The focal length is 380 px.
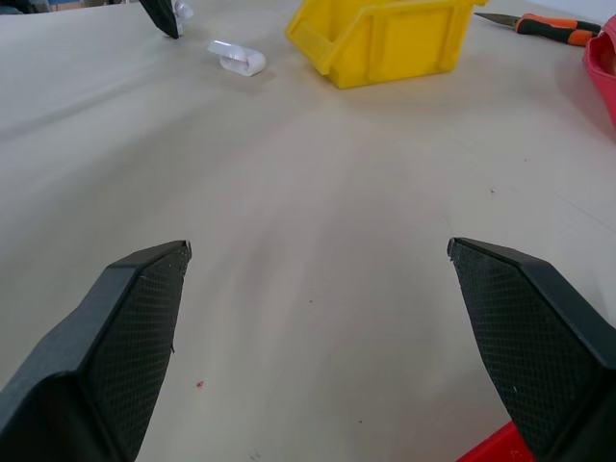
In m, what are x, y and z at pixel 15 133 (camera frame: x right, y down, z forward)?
(-0.259, -0.085, 0.342)

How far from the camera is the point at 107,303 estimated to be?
0.213ft

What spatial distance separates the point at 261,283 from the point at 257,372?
0.053 m

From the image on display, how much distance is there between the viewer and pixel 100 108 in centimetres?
37.4

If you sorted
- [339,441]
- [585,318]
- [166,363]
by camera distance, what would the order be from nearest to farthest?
[585,318]
[166,363]
[339,441]

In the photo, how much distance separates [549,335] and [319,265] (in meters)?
0.165

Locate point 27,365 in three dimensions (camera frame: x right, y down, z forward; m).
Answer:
(-0.041, 0.020, 0.056)

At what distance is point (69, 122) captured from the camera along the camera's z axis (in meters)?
0.355

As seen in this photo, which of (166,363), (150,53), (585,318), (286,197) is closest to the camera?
(585,318)

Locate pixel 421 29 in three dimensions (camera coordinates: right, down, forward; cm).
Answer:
(11.6, -19.6, 37.7)

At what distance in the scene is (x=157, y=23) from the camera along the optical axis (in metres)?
0.476

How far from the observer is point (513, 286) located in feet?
0.244

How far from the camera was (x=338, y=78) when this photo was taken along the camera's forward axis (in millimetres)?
382

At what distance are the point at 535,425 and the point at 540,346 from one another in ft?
0.047

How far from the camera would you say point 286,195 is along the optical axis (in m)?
0.273

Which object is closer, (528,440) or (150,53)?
(528,440)

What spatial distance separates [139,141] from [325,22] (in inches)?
10.16

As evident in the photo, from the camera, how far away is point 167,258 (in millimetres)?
88

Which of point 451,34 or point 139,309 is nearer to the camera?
point 139,309

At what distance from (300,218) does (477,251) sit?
172 millimetres

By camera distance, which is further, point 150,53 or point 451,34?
point 150,53

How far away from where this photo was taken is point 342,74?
379 millimetres

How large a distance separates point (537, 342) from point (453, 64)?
421 millimetres
